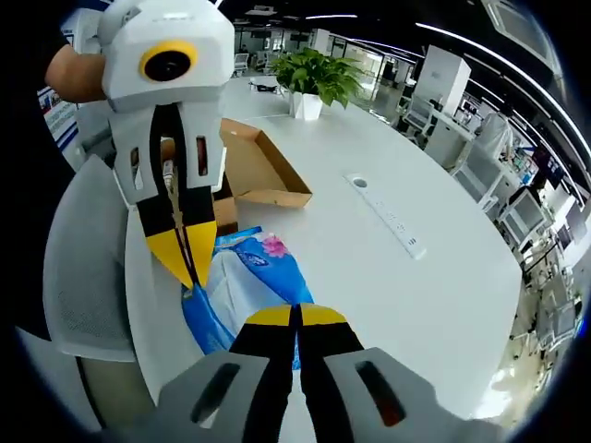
**Question:** Tell me how far it is between the flush power strip at pixel <389, 217> and the long white table at pixel <407, 185>. I need it in cm.
**Answer:** 20.1

**Question:** For my depth test, please say which of the white pot at pixel <306, 107> and the flush power strip at pixel <389, 217> is the farther object.
**Answer:** white pot

**Question:** I'm wondering how far the spot at pixel <331, 107> is from the white pot at pixel <306, 107>. I need it in cm.
**Answer:** 33.8

**Question:** Range to the long white table at pixel <407, 185>, in cm?
**Answer:** 55.2

**Question:** At what distance from the camera does the spot at pixel <331, 107> appear, in cm?
**Answer:** 95.5

**Question:** Give me the range from the camera to the spot at pixel <368, 317>. I need it in cm.
**Answer:** 28.3

